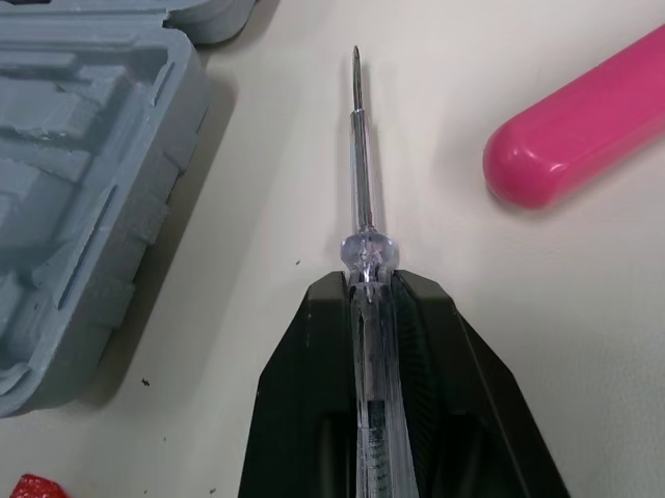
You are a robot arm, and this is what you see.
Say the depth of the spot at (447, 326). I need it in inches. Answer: I'd say 2.8 in.
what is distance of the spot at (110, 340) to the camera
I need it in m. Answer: Approximately 0.116 m.
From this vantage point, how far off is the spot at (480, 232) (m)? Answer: The camera is 0.099 m from the spot at (480, 232).
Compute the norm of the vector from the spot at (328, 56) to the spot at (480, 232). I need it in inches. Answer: approx 2.9 in
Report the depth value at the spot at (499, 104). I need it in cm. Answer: Roughly 10.7 cm.
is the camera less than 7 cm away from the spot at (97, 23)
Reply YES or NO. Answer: NO.
